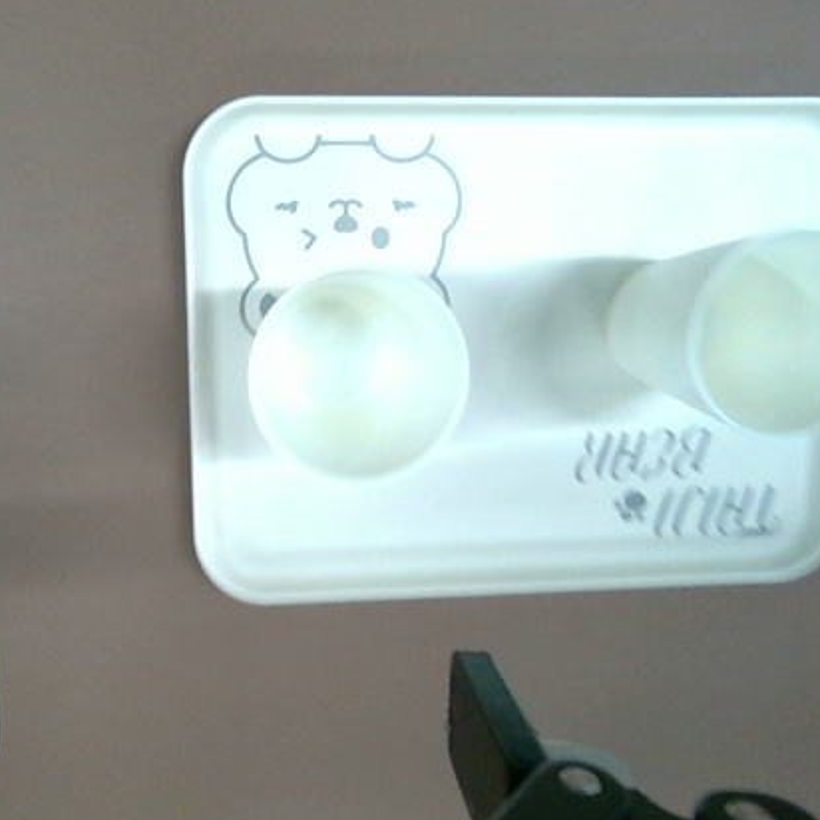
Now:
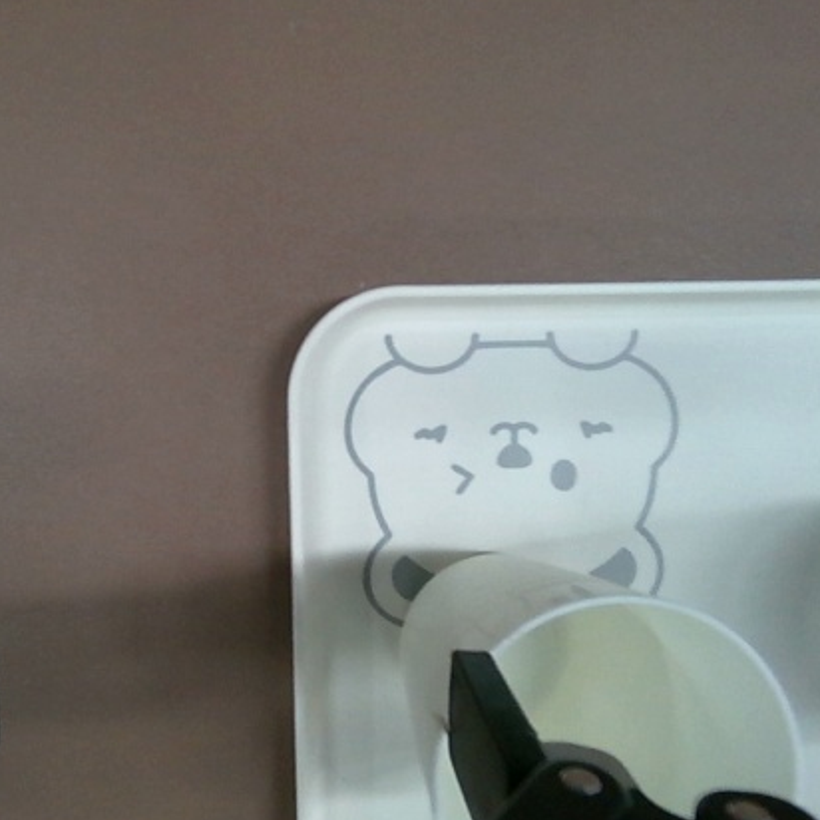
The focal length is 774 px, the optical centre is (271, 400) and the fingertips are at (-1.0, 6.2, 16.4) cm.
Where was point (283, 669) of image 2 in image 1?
[181, 370]
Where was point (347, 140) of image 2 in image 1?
out of view
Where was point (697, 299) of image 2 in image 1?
[476, 111]
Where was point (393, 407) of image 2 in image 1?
[260, 187]
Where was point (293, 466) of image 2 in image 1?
[187, 225]
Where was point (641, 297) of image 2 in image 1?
[439, 108]
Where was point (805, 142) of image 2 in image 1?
out of view
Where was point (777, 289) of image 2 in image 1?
[530, 103]
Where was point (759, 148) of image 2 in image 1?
out of view
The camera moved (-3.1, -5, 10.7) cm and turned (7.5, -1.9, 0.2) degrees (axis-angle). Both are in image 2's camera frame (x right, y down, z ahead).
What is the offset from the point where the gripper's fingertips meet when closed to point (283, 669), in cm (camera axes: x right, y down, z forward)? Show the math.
Match in image 1: (181, 370)
Lens distortion: small
With the camera's turn undone = (181, 370) rotated by (-7.5, 1.9, -0.2) degrees = (207, 472)
Parallax in y = 472 − 669 = -197 px
Pixels from centre = 472 − 400 = 72 px
Depth = (focal length × move down − pixels from centre × move ahead) ÷ parallax = (774 × (-5) − 72 × 10.7) ÷ (-197) = (-3870 − 770.4) ÷ (-197) = -4640.4 ÷ (-197) = 23.6 cm
Right of the camera = (x − centre x) × depth ÷ focal length = (283 − 271) × 23.6 ÷ 774 = 0.4 cm
Down from the camera = (y − centre y) × depth ÷ focal length = (669 − 400) × 23.6 ÷ 774 = 8.2 cm
Offset = (right, down, depth) − fingertips = (0.4, 8.2, 23.6) − (-1.0, 6.2, 16.4) = (1.4, 2.0, 7.2) cm
Is that point where the fingertips would close? no
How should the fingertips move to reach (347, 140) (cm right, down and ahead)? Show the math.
Match in image 1: out of view, so can't triangulate
Depth by eye ≈ 23.5 cm
Right of the camera = (x − centre x) × depth ÷ focal length = (347 − 271) × 23.5 ÷ 774 = 2.3 cm
Down from the camera = (y − centre y) × depth ÷ focal length = (140 − 400) × 23.5 ÷ 774 = -7.9 cm
Offset = (right, down, depth) − fingertips = (2.3, -7.9, 23.5) − (-1.0, 6.2, 16.4) = (3.3, -14.1, 7.1) cm
Is that point where the fingertips would close? no
